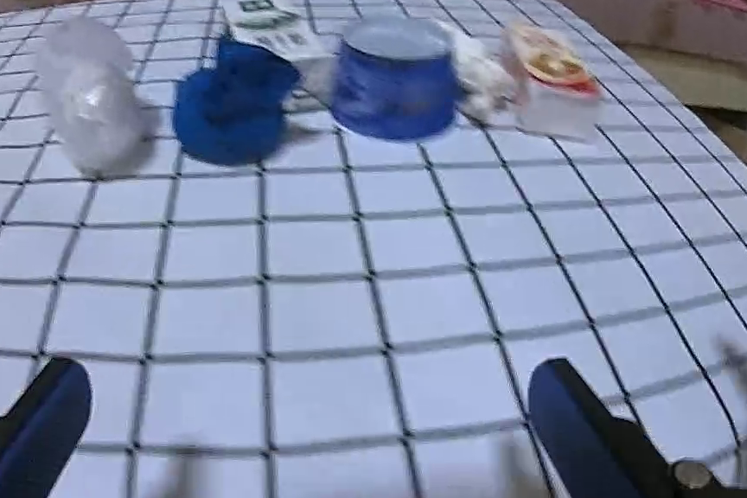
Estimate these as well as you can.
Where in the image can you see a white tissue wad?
(481, 77)
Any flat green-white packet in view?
Yes.
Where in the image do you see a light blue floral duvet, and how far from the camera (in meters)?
I can't spot any light blue floral duvet.
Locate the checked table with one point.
(321, 276)
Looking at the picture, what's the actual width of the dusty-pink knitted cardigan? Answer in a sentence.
I can't spot any dusty-pink knitted cardigan.
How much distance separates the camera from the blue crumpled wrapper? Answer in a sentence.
As far as I can tell, the blue crumpled wrapper is 0.261 m from the camera.
